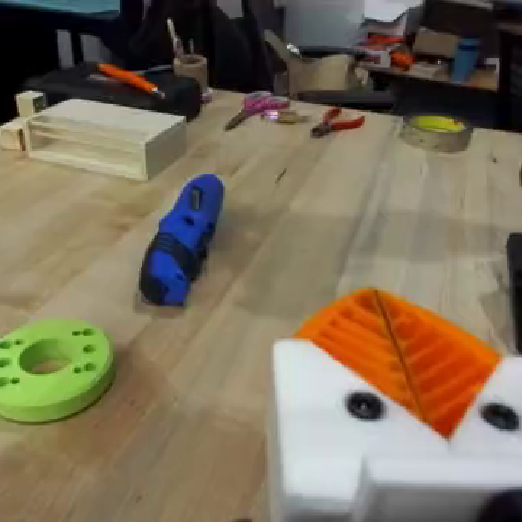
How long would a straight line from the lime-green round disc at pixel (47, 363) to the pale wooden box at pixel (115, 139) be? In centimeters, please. 36.2 cm
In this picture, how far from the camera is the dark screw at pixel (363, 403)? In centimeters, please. 11.5 cm
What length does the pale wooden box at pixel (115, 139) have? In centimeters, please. 21.1 cm
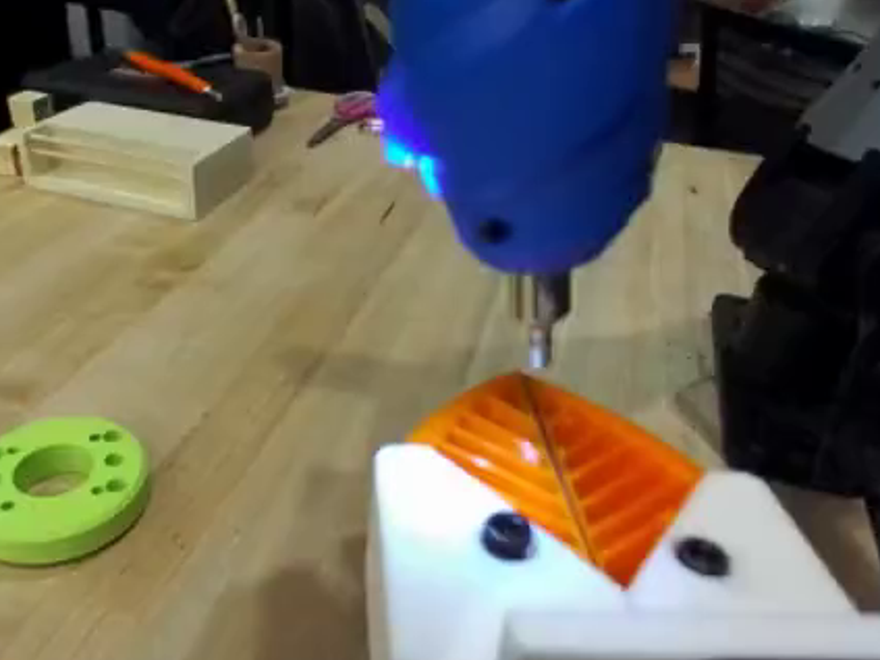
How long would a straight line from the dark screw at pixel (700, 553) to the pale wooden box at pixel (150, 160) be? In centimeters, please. 62.5 cm
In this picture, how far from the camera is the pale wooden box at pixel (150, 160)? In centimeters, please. 66.6 cm
